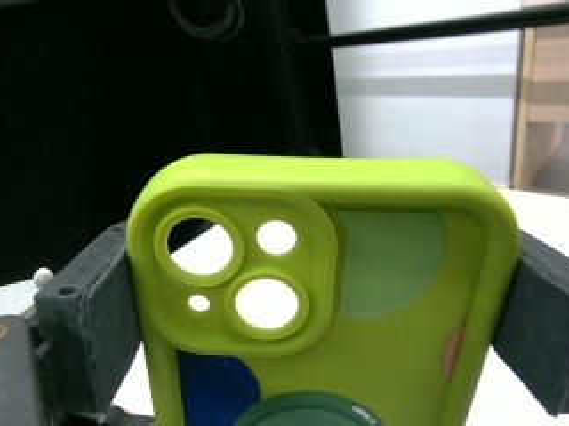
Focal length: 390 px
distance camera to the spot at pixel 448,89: 55.6 inches
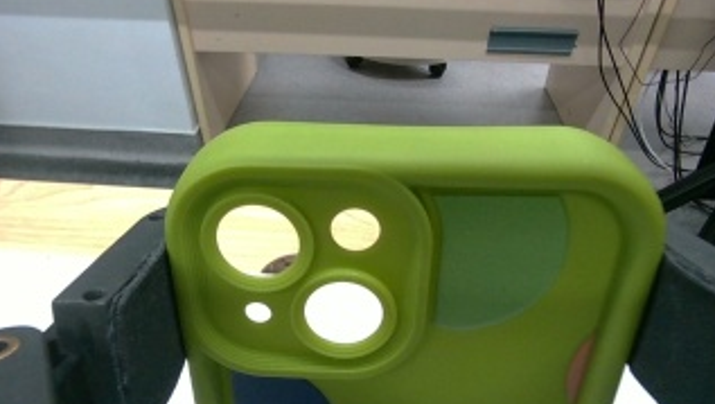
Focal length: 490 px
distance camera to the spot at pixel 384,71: 77.5 inches
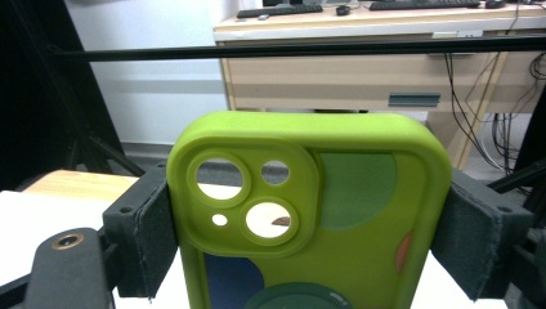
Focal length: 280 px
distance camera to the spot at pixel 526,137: 39.5 inches
